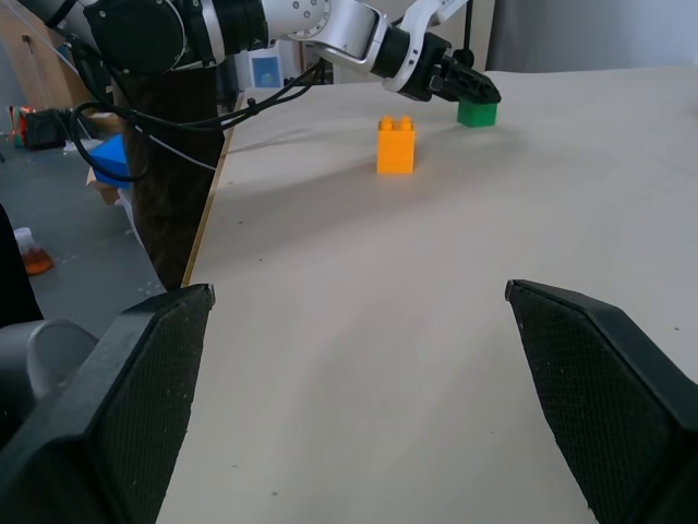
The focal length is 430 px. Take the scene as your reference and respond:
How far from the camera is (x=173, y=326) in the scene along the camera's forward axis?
79 mm

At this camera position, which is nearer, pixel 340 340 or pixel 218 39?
pixel 340 340

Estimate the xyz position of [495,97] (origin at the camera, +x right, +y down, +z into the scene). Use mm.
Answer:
(161, -170, 449)

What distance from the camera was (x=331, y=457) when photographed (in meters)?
0.157

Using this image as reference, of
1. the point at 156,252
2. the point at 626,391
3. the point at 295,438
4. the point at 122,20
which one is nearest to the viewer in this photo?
the point at 626,391

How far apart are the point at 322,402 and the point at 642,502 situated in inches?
5.15

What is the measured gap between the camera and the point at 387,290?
0.239 metres

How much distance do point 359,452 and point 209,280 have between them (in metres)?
0.140

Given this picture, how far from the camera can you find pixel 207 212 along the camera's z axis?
0.331 metres

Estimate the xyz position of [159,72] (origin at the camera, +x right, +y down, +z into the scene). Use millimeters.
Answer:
(-140, -142, 325)

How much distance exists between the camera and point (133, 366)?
0.210 feet

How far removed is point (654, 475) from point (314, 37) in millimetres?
389

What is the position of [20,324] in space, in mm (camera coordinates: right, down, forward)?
(-294, 60, 386)

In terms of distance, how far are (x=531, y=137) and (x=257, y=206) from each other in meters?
0.299

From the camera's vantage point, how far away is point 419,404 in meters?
0.175

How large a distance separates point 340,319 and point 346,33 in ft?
0.893

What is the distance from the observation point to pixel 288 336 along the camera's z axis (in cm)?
21.1

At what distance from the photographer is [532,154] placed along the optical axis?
1.323ft

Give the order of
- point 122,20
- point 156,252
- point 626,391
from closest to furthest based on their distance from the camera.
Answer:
point 626,391 < point 122,20 < point 156,252

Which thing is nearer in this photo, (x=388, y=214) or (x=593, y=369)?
(x=593, y=369)

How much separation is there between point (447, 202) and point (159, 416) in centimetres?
28.9

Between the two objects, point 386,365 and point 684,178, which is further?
point 684,178

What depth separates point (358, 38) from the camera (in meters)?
0.377
